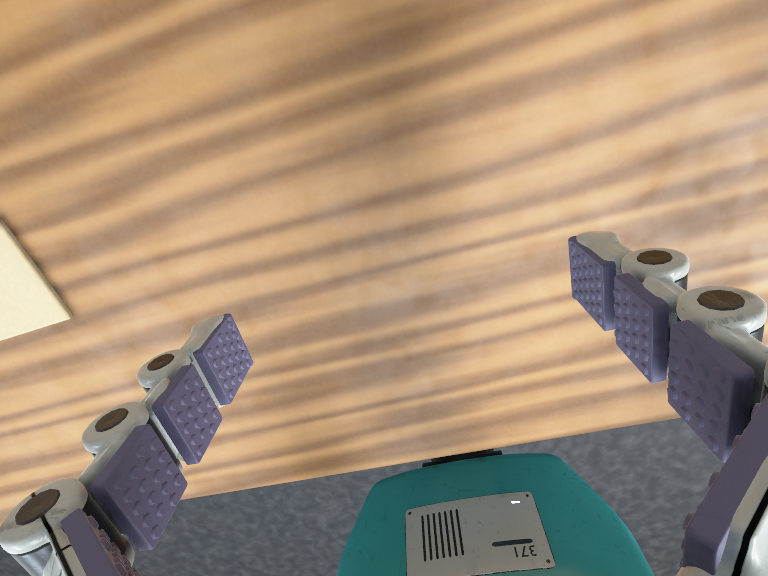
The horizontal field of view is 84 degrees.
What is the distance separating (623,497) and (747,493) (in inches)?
84.18

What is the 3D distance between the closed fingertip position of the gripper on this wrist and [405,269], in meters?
0.241

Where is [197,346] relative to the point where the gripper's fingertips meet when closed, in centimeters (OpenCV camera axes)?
(-6.3, 1.3, -1.7)

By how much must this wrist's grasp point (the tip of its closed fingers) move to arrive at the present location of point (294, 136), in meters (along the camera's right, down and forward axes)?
(-0.076, -0.126, 0.191)

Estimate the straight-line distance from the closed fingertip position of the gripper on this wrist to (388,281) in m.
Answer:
0.245

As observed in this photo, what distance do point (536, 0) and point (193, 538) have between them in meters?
2.349

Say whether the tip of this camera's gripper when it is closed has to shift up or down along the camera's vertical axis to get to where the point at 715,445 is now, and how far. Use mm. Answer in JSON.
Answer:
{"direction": "down", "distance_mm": 25}

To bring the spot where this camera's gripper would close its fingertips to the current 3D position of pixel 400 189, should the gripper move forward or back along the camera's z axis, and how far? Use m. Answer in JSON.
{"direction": "forward", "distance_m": 0.208}

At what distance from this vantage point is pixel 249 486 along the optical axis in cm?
52.0

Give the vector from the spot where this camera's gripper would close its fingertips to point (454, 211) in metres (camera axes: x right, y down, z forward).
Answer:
(0.055, -0.071, 0.215)

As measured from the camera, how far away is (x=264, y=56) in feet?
1.036

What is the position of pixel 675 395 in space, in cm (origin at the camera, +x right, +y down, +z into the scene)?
(6.3, 2.3, 9.3)

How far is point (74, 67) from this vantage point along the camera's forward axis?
32.2 cm

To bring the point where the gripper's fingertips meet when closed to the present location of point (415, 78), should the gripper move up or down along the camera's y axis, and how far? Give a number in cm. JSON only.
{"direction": "up", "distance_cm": 16.2}

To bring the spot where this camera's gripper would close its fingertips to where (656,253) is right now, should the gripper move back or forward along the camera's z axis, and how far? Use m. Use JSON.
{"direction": "back", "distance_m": 0.038}

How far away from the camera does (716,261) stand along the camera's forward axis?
0.379m

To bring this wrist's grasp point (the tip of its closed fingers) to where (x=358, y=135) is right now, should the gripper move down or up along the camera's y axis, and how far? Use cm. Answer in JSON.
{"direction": "up", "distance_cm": 12.6}

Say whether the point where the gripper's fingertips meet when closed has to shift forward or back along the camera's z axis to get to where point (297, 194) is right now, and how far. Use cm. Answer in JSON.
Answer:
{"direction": "forward", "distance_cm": 21.1}

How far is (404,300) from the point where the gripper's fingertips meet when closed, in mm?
254

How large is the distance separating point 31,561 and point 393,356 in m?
0.359
